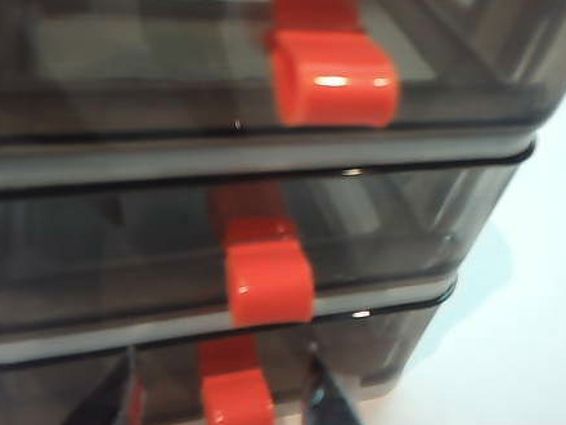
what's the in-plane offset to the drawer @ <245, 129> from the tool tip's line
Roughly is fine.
0 centimeters to the right / 3 centimeters up
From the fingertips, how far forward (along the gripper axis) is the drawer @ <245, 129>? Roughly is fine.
3 centimeters
